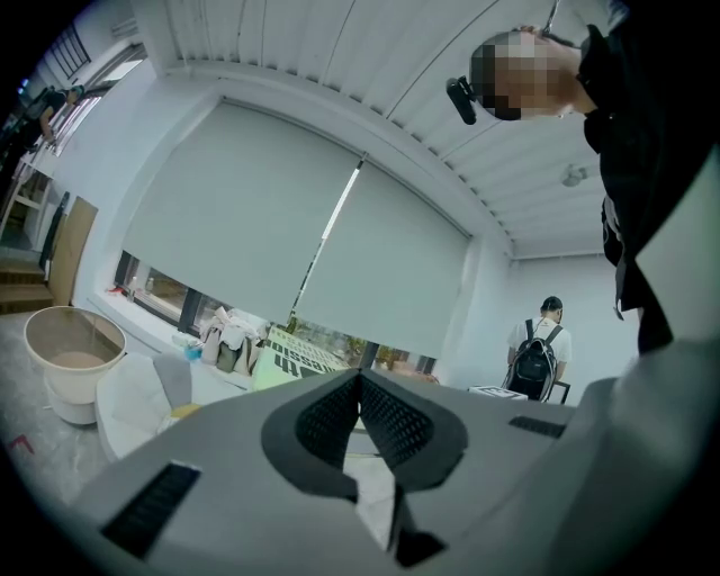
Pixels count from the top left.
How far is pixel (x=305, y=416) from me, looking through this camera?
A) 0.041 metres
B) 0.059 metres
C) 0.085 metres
B
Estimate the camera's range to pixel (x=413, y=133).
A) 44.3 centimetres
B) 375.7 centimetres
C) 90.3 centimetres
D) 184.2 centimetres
C
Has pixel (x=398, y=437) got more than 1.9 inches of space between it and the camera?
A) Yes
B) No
A
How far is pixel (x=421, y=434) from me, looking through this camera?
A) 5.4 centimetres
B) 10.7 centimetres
A
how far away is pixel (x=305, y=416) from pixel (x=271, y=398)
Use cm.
1.9 centimetres
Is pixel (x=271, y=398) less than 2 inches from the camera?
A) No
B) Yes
A
